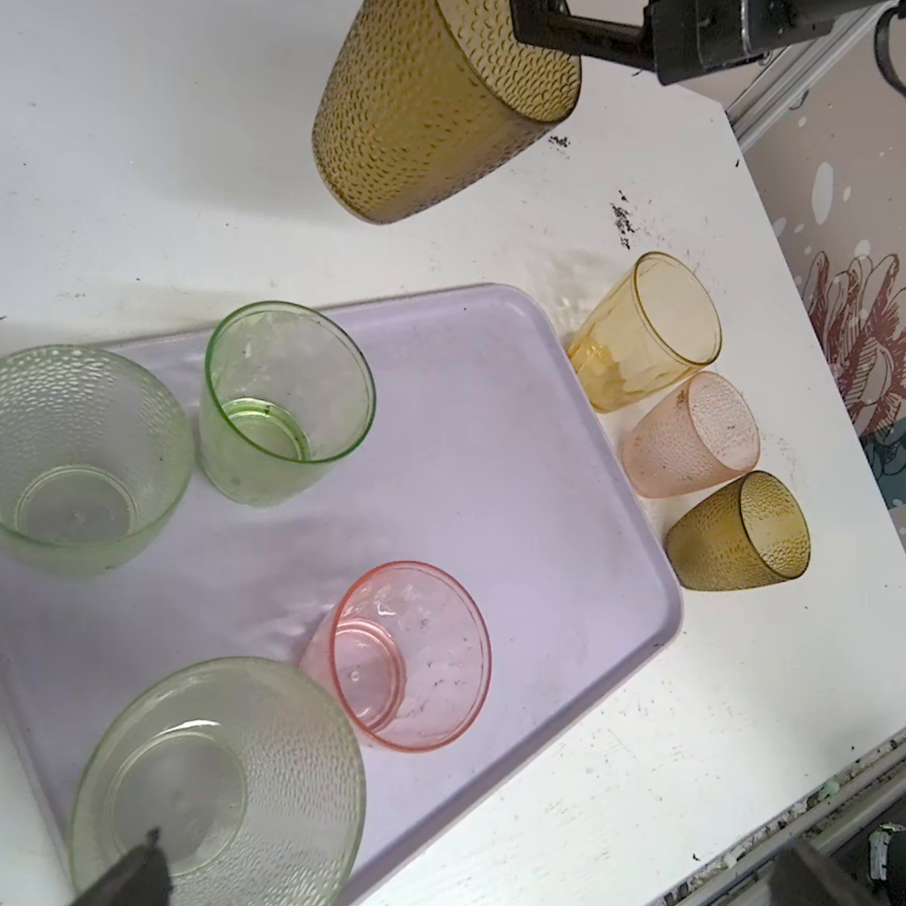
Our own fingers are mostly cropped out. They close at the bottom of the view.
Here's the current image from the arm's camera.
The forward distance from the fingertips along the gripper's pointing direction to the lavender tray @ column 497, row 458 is 32.8 cm.
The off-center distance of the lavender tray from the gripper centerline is 2.4 cm to the right.
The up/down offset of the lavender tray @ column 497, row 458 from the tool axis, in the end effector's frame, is 6.7 cm down.
